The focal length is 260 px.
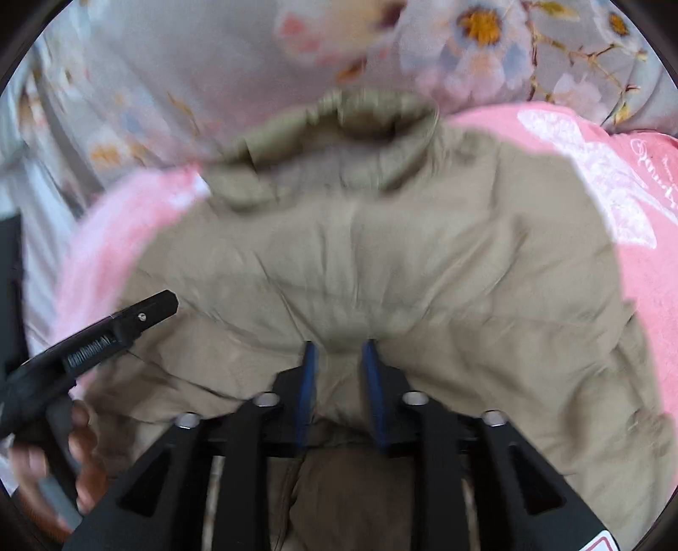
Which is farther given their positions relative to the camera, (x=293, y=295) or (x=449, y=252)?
(x=293, y=295)

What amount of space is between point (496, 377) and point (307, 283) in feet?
0.413

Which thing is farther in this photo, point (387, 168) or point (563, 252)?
point (387, 168)

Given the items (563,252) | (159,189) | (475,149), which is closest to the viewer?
(563,252)

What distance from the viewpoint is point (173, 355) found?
0.161 metres

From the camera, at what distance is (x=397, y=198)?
176 mm

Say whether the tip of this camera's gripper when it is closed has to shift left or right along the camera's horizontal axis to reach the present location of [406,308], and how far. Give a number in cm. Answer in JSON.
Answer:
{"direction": "right", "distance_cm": 3.4}

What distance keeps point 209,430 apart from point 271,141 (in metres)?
0.269

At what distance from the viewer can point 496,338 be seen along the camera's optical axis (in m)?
0.108

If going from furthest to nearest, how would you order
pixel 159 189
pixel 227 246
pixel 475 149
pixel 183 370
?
pixel 159 189 → pixel 227 246 → pixel 475 149 → pixel 183 370

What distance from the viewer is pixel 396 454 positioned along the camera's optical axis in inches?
2.50

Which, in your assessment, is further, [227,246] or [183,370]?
[227,246]

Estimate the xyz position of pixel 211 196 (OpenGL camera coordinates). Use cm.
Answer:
(-16.9, 11.7, -30.2)

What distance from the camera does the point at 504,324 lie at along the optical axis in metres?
0.111

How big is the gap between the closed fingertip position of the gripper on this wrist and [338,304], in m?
0.035

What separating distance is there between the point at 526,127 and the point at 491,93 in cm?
7.9

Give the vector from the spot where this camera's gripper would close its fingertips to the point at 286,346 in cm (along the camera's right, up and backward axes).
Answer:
(-3.4, 0.0, -2.5)

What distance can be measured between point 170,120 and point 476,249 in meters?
0.515

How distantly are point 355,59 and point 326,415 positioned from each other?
14.65 inches

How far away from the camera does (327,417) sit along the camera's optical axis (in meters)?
0.120

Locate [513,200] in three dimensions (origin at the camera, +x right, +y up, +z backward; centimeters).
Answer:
(11.0, 5.4, -13.4)

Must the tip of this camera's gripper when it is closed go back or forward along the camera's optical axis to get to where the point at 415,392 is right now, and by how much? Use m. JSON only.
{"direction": "back", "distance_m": 0.052}

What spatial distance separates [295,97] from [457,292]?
351 mm

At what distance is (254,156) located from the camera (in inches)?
10.14

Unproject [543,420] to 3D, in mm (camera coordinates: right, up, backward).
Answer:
(92, -61, -80)

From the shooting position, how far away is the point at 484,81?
25.3 cm

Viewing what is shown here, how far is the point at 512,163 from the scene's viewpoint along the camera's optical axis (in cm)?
14.8
